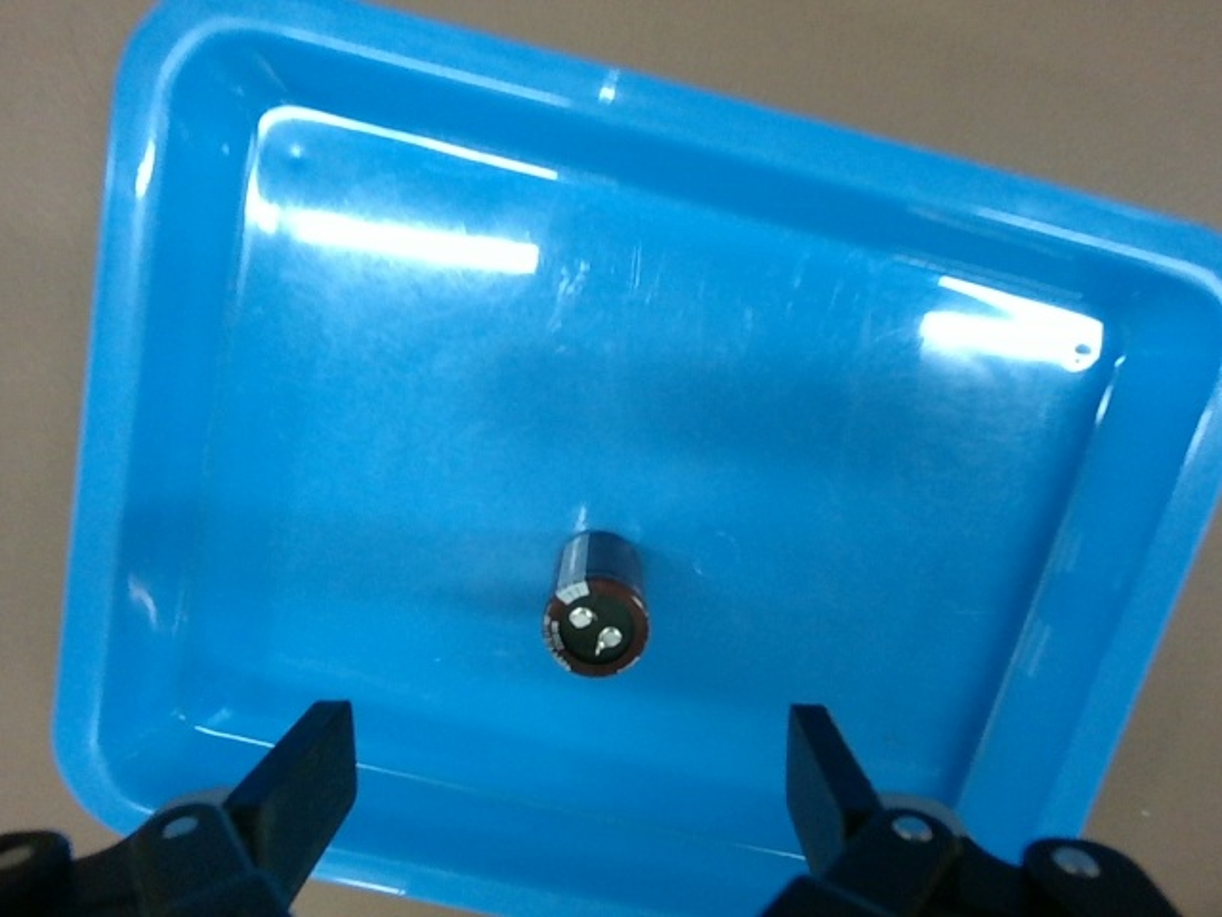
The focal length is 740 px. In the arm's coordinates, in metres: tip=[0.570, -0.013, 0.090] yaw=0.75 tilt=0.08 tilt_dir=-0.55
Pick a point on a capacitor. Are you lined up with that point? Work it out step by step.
Capacitor: pixel (598, 608)
Where the gripper would land: (577, 659)
Error right in the picture ≈ 0.007 m
Error up in the picture ≈ 0.015 m
Picture right, in the arm's axes = (cos(yaw), sin(yaw)) = (cos(0.75), sin(0.75)) = (0.732, 0.682)
Picture up, in the arm's axes = (-sin(yaw), cos(yaw)) = (-0.682, 0.732)
Move = error right × picture right + error up × picture up = 0.007 × (0.732, 0.682) + 0.015 × (-0.682, 0.732) = (-0.005, 0.016) m
Goal = tip + move = (0.570, -0.013) + (-0.005, 0.016) = (0.565, 0.003) m
Length of the move = √((-0.005)² + 0.016²) = 0.017 m
Lined up (within 0.02 m)? 0.017 < 0.02, so yes
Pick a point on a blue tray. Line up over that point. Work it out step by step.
Blue tray: pixel (172, 383)
Where the gripper would land: (577, 659)
Error right in the picture ≈ -0.122 m
Error up in the picture ≈ 0.079 m
Picture right, in the arm's axes = (cos(yaw), sin(yaw)) = (cos(0.75), sin(0.75)) = (0.732, 0.682)
Picture up, in the arm's axes = (-sin(yaw), cos(yaw)) = (-0.682, 0.732)
Move = error right × picture right + error up × picture up = -0.122 × (0.732, 0.682) + 0.079 × (-0.682, 0.732) = (-0.143, -0.025) m
Goal = tip + move = (0.570, -0.013) + (-0.143, -0.025) = (0.427, -0.038) m
Length of the move = √((-0.143)² + (-0.025)²) = 0.145 m
Lined up before moving (within 0.02 m)? 0.145 ≥ 0.02, so no
